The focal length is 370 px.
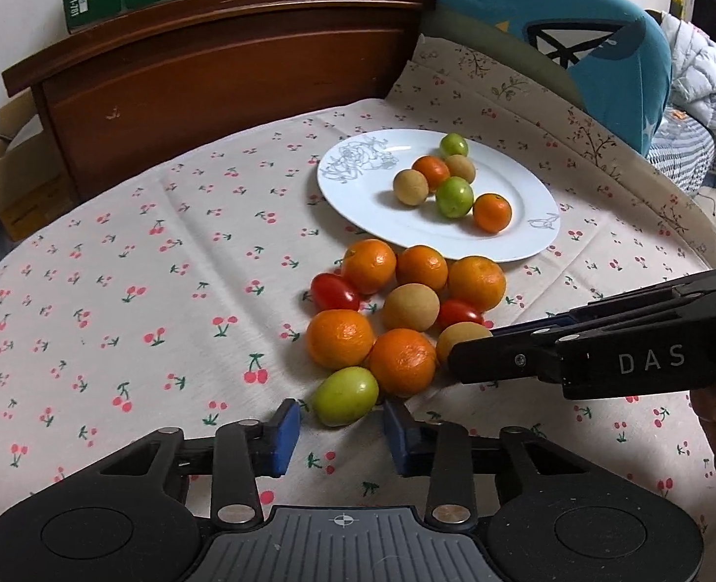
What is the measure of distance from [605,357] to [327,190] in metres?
0.223

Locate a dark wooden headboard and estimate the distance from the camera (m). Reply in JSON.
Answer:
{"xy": [226, 77], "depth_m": 0.323}

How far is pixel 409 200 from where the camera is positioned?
0.267m

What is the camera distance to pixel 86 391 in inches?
6.29

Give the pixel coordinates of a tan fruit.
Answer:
(462,334)

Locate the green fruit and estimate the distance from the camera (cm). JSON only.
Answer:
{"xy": [345, 396], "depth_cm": 15.5}

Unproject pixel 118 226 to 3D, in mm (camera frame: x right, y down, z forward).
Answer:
(-197, -57, 253)

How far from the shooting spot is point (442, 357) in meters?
0.176

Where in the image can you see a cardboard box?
[4, 175]

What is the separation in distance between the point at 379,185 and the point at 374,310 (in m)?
0.130

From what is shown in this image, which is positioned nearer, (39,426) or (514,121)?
(39,426)

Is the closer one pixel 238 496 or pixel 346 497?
pixel 238 496

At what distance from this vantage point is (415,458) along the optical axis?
0.099 metres

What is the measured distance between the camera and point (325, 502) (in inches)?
5.38

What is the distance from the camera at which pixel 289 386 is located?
0.176 meters

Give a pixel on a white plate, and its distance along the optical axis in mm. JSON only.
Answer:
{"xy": [531, 235], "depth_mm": 253}

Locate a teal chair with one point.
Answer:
[604, 52]

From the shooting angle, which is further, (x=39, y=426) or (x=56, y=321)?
(x=56, y=321)

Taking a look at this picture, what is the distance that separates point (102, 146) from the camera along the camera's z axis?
0.935ft

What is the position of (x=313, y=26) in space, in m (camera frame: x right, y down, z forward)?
(-0.046, -0.298, 0.331)

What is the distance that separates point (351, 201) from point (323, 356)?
13.6cm

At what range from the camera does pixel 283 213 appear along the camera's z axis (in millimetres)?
269

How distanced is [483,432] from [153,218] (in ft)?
0.915
